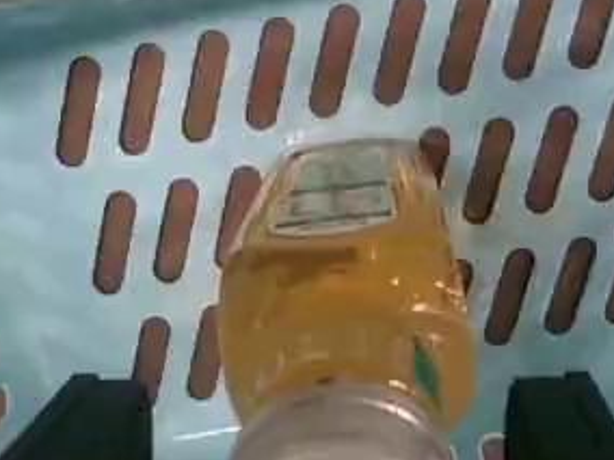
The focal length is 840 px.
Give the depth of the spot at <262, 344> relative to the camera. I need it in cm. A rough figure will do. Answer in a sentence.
Measured from the camera, the spot at <262, 344> is 18 cm away.
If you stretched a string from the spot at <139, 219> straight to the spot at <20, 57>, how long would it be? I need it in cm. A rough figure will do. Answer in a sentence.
The distance of the spot at <139, 219> from the spot at <20, 57> is about 7 cm.
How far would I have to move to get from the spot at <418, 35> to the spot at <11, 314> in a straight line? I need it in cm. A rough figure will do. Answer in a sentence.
In the real scene, the spot at <418, 35> and the spot at <11, 314> are separated by 17 cm, point to point.
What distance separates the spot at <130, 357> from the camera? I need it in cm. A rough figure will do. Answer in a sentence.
Along the camera's viewing axis, the spot at <130, 357> is 31 cm out.
